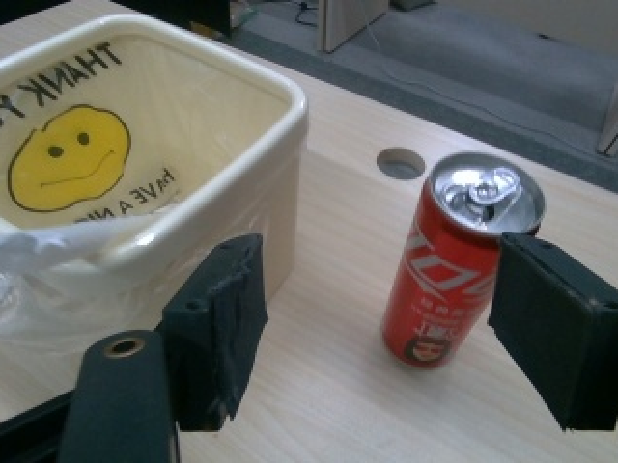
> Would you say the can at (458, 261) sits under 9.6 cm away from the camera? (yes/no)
no
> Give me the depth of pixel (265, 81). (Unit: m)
0.243 m.
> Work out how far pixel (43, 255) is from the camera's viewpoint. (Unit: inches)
Pixel (43, 255) sits about 6.3 in away.
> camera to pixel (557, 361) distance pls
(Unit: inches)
Its depth is about 2.8 in.
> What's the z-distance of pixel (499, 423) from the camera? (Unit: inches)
Roughly 10.3 in.
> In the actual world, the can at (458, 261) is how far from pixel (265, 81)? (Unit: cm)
Roughly 14.7 cm.
